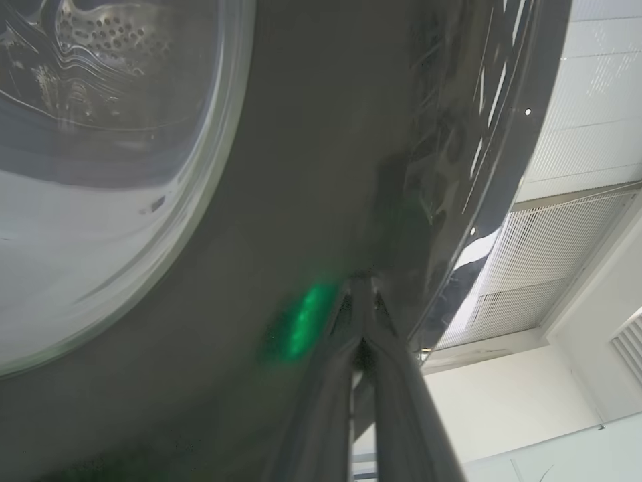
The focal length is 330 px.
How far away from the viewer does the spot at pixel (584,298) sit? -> It's 2.14 m away.
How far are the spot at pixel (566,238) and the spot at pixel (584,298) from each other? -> Roughly 0.66 m in a straight line.
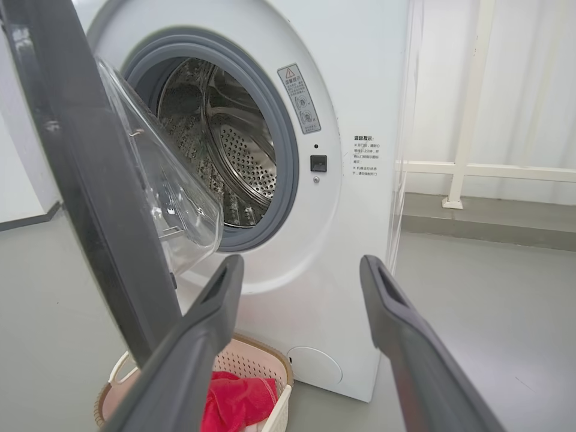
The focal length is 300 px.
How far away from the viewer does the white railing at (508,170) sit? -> It's 0.95 m away.
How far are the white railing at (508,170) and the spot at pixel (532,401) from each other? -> Roughly 0.71 m in a straight line.
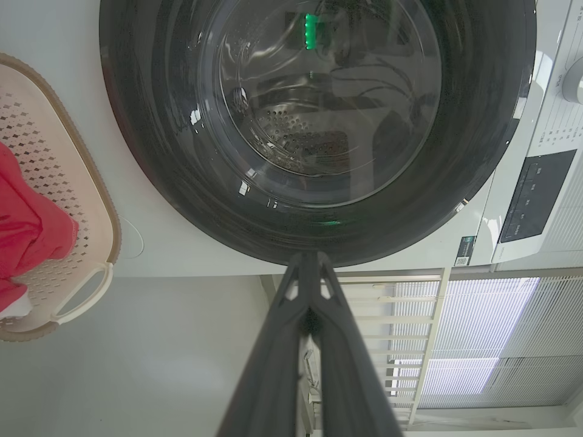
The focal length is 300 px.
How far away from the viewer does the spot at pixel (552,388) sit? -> It's 2.17 m away.
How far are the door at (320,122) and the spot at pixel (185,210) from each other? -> Roughly 0.23 m in a straight line.
